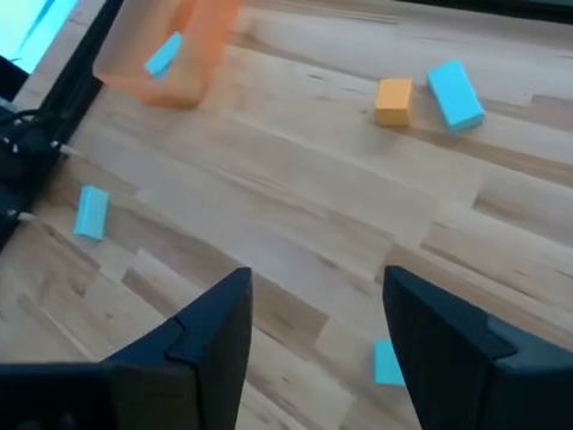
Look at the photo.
> Suppose the planner flips the frame vertically. Which side, right or left, holds the yellow-orange block at 393,97? Format: JSON
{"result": "right"}
> On which side of the yellow-orange block at 393,97, right or left as the camera sees it, should a brace go so it doesn't tip when the gripper pulls it sideways? Format: JSON
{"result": "left"}
